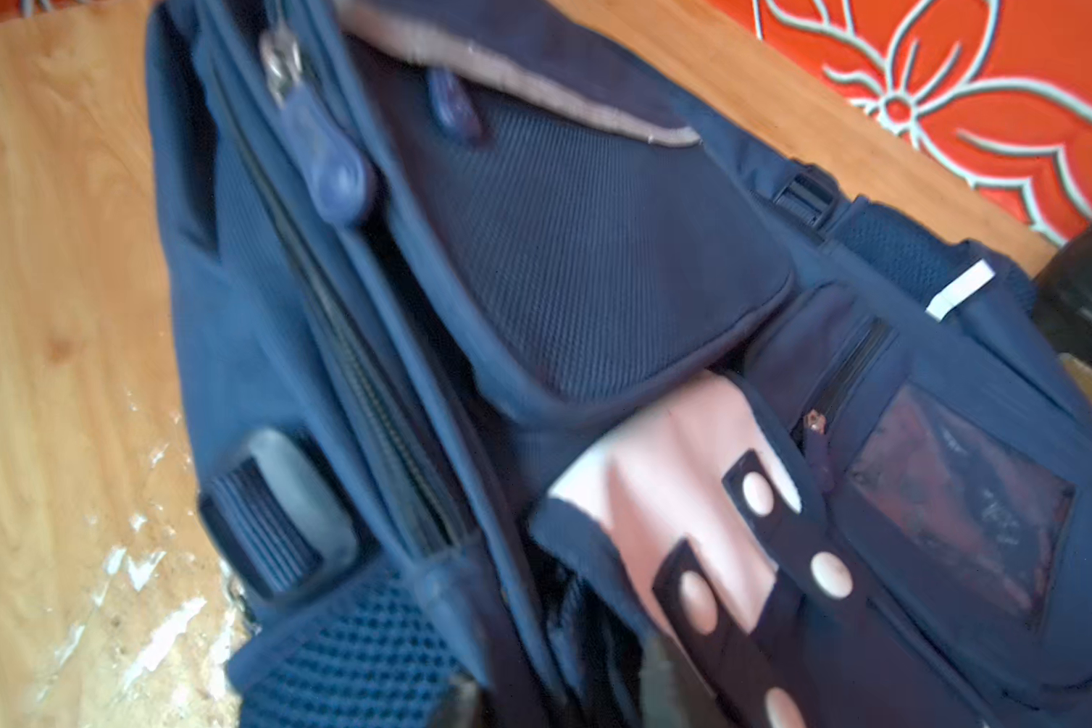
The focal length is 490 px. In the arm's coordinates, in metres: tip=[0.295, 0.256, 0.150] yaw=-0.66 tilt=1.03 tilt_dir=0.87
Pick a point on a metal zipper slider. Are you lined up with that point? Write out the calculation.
Metal zipper slider: at (338, 174)
Where the gripper would land if lowered vertically: (566, 663)
Offset right in the image ~ -0.049 m
Offset up in the image ~ 0.078 m
Image right, in the arm's axes = (cos(yaw), sin(yaw)) = (cos(-0.66), sin(-0.66)) = (0.790, -0.613)
Image up, in the arm's axes = (-sin(yaw), cos(yaw)) = (0.613, 0.790)
Move = offset right * image right + offset up * image up = -0.049 * (0.790, -0.613) + 0.078 * (0.613, 0.790) = (0.009, 0.092) m
New position = tip + move = (0.295, 0.256) + (0.009, 0.092) = (0.304, 0.348) m
Length of the move = sqrt(0.009**2 + 0.092**2) = 0.092 m
Lined up (within 0.02 m)? 0.092 >= 0.02, so no
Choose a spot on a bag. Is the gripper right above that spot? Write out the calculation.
Bag: at (672, 513)
Where the gripper would land if lowered vertically: (566, 663)
Offset right in the image ~ 0.031 m
Offset up in the image ~ 0.037 m
Image right, in the arm's axes = (cos(yaw), sin(yaw)) = (cos(-0.66), sin(-0.66)) = (0.790, -0.613)
Image up, in the arm's axes = (-sin(yaw), cos(yaw)) = (0.613, 0.790)
Move = offset right * image right + offset up * image up = 0.031 * (0.790, -0.613) + 0.037 * (0.613, 0.790) = (0.047, 0.010) m
New position = tip + move = (0.295, 0.256) + (0.047, 0.010) = (0.342, 0.266) m
Length of the move = sqrt(0.047**2 + 0.010**2) = 0.048 m
Lined up (within 0.02 m)? 0.048 >= 0.02, so no
